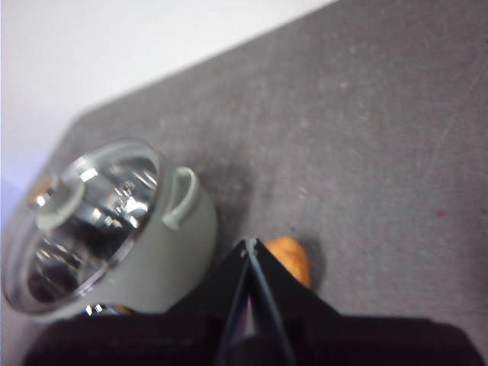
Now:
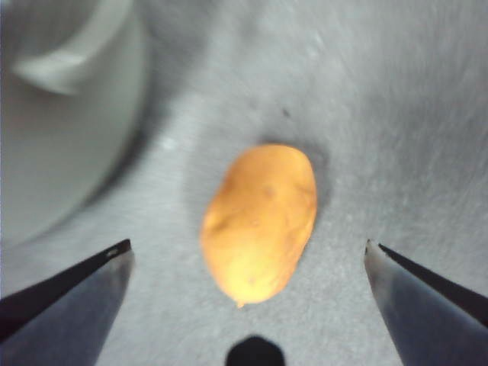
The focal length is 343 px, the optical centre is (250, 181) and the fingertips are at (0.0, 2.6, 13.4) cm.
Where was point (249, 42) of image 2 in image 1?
[269, 201]
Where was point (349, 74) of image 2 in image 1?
[322, 200]
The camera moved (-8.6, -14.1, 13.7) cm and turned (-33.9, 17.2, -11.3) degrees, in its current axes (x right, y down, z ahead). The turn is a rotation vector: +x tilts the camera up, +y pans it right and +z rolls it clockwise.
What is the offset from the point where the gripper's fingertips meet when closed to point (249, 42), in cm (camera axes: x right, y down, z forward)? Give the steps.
Match in image 1: (269, 201)
Lens distortion: small
With the camera's turn undone = (269, 201) rotated by (33.9, -17.2, 11.3) degrees = (174, -33)
Parallax in x = 174 - 249 = -75 px
Pixels from centre = 174 - 250 = -76 px
Depth = (focal length * move right - pixels from centre * move ahead) / parallax = (343 * (-8.6) - (-76) * 13.7) / (-75) = (-2949.8 - (-1041.2)) / (-75) = -1908.6 / (-75) = 25.4 cm
Right of the camera = (x - centre x) * depth / focal length = (249 - 250) * 25.4 / 343 = -0.1 cm
Down from the camera = (y - centre y) * depth / focal length = (42 - 181) * 25.4 / 343 = -10.3 cm
From the fingertips = (right, down, depth) - fingertips = (-0.1, -10.3, 25.4) - (0.0, 2.6, 13.4) = (-0.1, -12.9, 12.0) cm
Between the fingers? no
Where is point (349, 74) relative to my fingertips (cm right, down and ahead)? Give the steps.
Match in image 1: (322, 200)
Lens distortion: small
With the camera's turn undone = (322, 200) rotated by (33.9, -17.2, 11.3) degrees = (235, -16)
Parallax in x = 235 - 349 = -114 px
Pixels from centre = 235 - 250 = -15 px
Depth = (focal length * move right - pixels from centre * move ahead) / parallax = (343 * (-8.6) - (-15) * 13.7) / (-114) = (-2949.8 - (-205.5)) / (-114) = -2744.3 / (-114) = 24.1 cm
Right of the camera = (x - centre x) * depth / focal length = (349 - 250) * 24.1 / 343 = 7.0 cm
Down from the camera = (y - centre y) * depth / focal length = (74 - 181) * 24.1 / 343 = -7.5 cm
From the fingertips = (right, down, depth) - fingertips = (7.0, -7.5, 24.1) - (0.0, 2.6, 13.4) = (7.0, -10.1, 10.7) cm
Between the fingers? no
